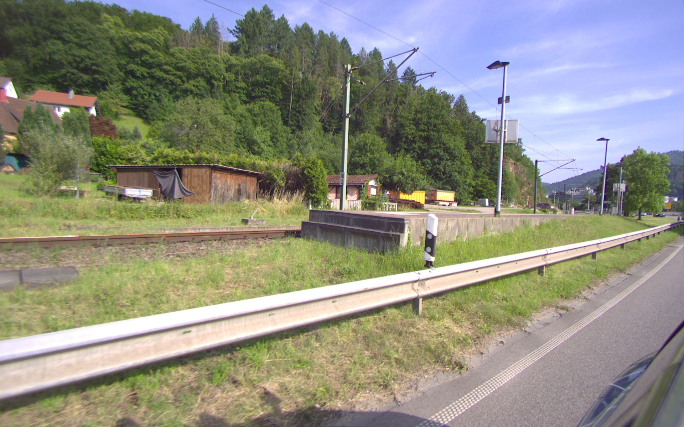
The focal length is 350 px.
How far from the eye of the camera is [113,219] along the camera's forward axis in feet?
39.6

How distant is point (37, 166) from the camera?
15.6 meters

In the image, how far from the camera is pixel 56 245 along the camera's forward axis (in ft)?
18.6

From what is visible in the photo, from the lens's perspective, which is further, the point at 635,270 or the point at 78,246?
the point at 635,270

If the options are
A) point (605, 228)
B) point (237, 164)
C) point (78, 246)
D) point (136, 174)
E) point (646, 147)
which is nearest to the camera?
point (78, 246)

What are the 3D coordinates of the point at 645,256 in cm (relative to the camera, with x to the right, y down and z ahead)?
(969, 142, 1112)

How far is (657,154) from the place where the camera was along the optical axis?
57.1m

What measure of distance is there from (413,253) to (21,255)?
247 inches

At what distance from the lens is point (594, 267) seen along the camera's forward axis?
25.9ft

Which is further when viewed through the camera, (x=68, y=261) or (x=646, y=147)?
(x=646, y=147)

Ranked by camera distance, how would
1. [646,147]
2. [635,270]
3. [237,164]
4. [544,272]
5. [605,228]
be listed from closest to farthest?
[544,272], [635,270], [605,228], [237,164], [646,147]

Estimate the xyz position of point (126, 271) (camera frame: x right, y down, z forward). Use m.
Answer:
(-2.95, 0.83, 4.95)

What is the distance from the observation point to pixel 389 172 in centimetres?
3234

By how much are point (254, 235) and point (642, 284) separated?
856 centimetres

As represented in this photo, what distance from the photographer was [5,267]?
15.7 ft

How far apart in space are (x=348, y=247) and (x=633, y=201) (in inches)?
2772

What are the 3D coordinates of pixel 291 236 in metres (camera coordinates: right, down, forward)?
(-1.23, 0.69, 9.55)

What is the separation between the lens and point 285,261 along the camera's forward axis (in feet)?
20.8

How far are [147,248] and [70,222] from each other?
6.78 metres

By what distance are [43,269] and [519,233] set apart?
10.2m

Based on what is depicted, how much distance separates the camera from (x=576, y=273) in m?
7.28

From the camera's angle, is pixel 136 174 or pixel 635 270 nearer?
pixel 635 270

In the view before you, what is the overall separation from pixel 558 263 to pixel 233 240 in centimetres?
730
